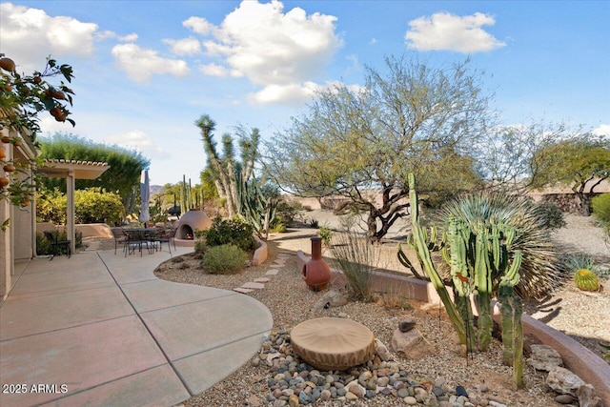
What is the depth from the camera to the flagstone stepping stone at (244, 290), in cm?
500.8
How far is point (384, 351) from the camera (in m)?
2.766
